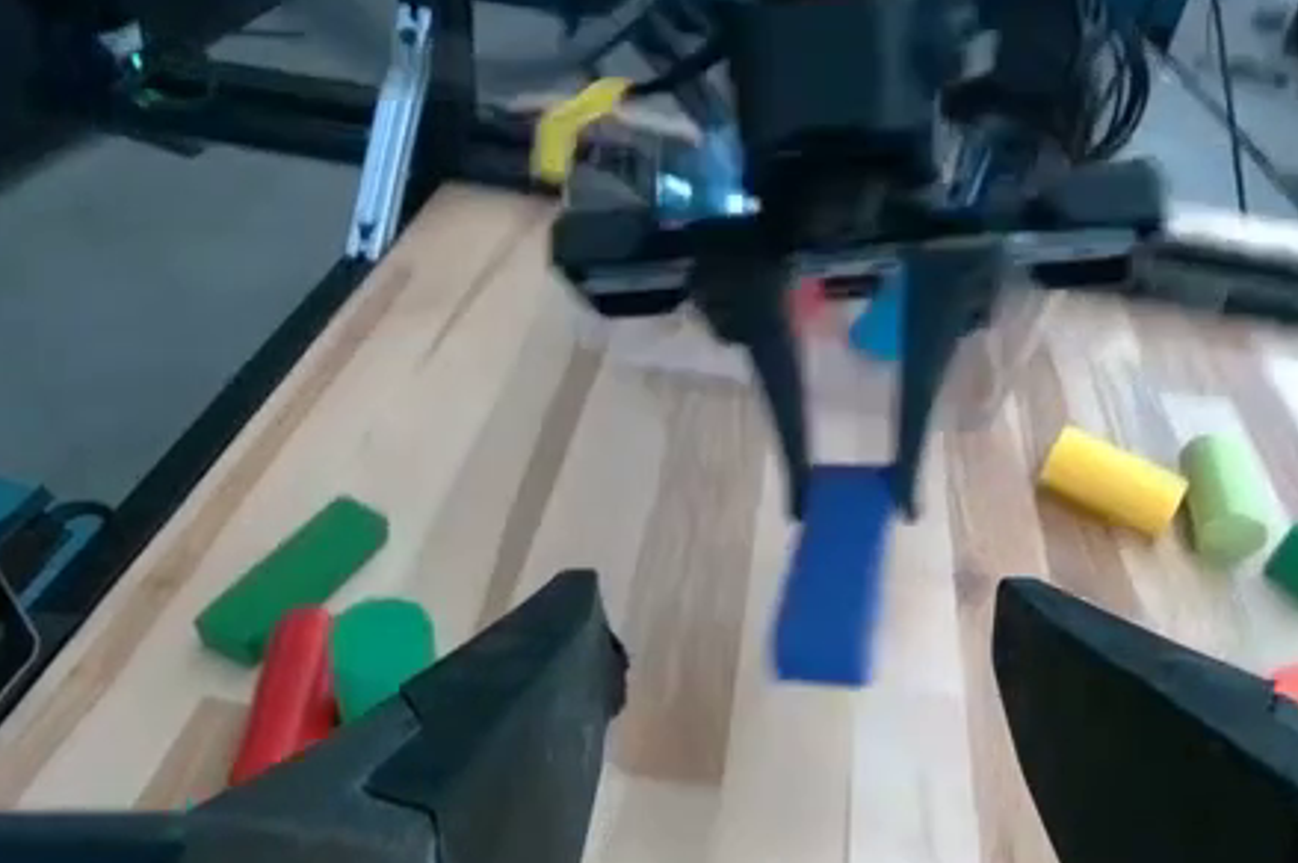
**Question:** With an aperture of 4 centimeters, is the gripper too narrow for the small blue block located at (829,604)?
**Answer:** nope

**Question:** What is the camera-frame offset (left/right, up/down, forward/back) of the yellow cylinder located at (1104,477) relative to the small blue block located at (829,604)?
**Answer:** right 14.8 centimeters; up 2.6 centimeters; forward 20.0 centimeters

